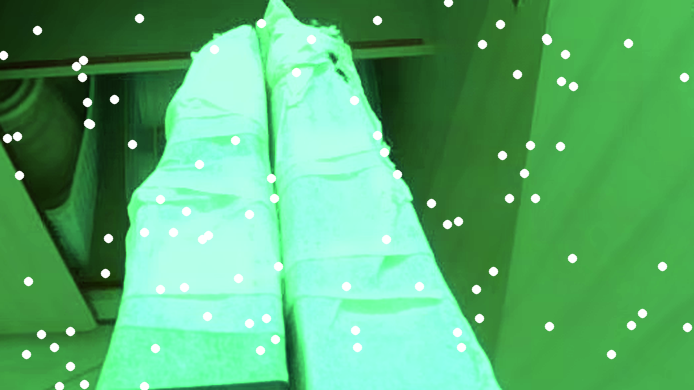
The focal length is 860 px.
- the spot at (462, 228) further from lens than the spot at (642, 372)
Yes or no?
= Yes
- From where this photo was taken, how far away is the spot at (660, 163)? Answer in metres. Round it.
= 0.43
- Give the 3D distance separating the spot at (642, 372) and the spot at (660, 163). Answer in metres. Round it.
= 0.12
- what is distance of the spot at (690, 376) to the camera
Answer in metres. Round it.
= 0.45
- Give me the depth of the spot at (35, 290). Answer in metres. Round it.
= 0.99
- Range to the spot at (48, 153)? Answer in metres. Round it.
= 0.94
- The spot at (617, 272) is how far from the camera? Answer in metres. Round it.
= 0.50
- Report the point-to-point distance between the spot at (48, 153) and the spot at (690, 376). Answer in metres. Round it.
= 0.72
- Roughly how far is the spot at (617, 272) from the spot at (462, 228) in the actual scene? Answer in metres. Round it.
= 0.29
